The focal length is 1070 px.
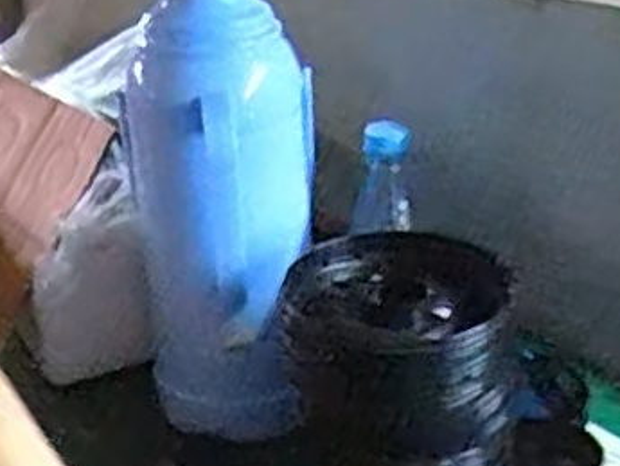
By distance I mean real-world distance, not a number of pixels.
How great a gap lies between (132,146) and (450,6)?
0.871 ft

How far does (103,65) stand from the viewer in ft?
3.176

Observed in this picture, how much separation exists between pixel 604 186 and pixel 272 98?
30.1cm

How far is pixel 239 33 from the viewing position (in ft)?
2.426

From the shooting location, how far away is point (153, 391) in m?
0.890

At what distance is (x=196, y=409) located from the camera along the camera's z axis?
0.871 m

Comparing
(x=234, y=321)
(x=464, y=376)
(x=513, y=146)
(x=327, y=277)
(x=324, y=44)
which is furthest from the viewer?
(x=324, y=44)

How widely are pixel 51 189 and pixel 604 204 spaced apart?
17.85 inches

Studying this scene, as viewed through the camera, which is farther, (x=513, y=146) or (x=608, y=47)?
(x=513, y=146)

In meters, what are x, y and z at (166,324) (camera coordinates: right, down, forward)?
(-0.115, 0.073, 0.848)

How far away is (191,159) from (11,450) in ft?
1.460

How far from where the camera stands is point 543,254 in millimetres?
931

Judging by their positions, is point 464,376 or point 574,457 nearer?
point 464,376

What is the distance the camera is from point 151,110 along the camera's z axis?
759 millimetres

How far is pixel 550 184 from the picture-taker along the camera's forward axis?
92.0 cm

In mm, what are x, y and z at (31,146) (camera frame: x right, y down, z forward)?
(-238, -74, 903)

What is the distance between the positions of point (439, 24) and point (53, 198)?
1.105 ft

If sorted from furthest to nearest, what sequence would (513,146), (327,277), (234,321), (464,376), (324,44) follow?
(324,44), (513,146), (234,321), (327,277), (464,376)

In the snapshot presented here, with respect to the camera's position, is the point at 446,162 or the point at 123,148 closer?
the point at 123,148

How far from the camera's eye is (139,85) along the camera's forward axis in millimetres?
768

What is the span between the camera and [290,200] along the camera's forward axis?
78.4 centimetres

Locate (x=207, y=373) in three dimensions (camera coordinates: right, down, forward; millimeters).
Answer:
(-82, 112, 847)

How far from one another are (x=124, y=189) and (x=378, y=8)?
0.277 metres
